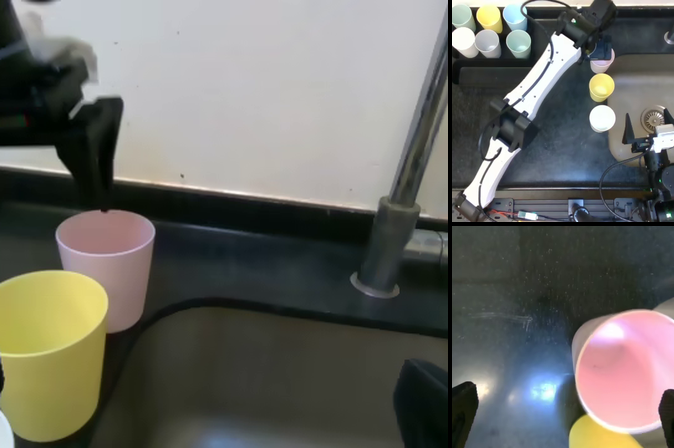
After going 60 millimeters forward, am I still short of the yellow cup at pixel <42, 339>?
Yes
left shift needed to align gripper with the faucet at pixel <421, 148>?
No
Which side of the fingers is the yellow cup at pixel <42, 339> on, and how far over?
Left by 109 millimeters
